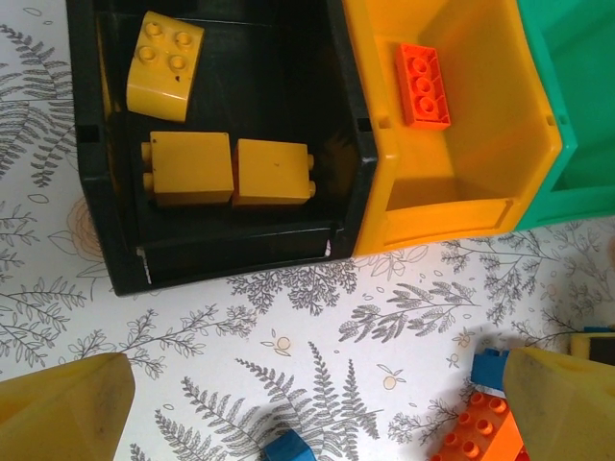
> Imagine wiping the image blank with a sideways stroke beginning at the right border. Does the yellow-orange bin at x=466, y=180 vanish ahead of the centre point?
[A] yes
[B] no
[A]
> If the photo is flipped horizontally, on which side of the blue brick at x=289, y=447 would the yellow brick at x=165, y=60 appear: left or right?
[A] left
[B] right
[B]
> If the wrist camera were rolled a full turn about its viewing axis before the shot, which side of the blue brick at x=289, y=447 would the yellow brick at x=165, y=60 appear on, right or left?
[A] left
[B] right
[A]
